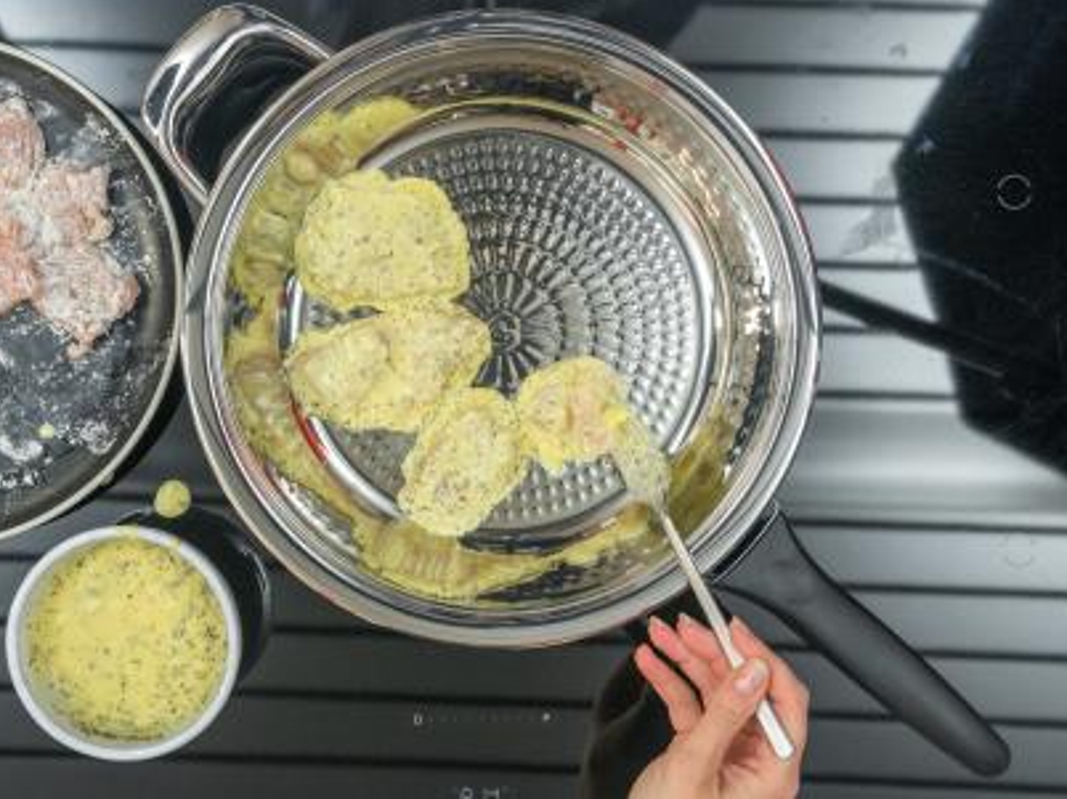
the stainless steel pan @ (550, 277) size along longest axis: 20.0 inches
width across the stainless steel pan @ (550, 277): 11.6 inches
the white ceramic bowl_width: 4.2 inches
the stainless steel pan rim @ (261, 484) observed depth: 31.3 inches
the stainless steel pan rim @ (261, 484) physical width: 10.9 inches
